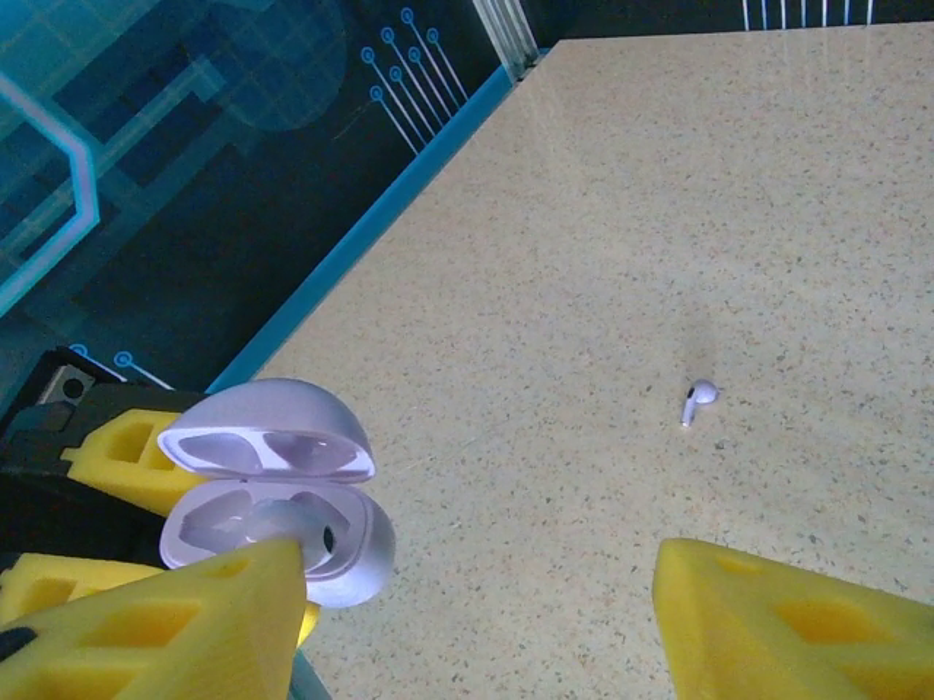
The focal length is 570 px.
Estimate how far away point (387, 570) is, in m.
0.119
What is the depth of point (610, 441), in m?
0.393
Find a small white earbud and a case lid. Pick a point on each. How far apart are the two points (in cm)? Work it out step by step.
Small white earbud: pixel (702, 393), depth ≈ 36.9 cm
Case lid: pixel (264, 429), depth ≈ 11.0 cm
Offset across the image ≈ 19.1 cm
Depth offset = 36.9 - 11.0 = 25.9 cm
Total distance = sqrt(offset across the image^2 + depth offset^2) = sqrt(19.1^2 + 25.9^2) = 32.2 cm
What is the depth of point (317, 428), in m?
0.110
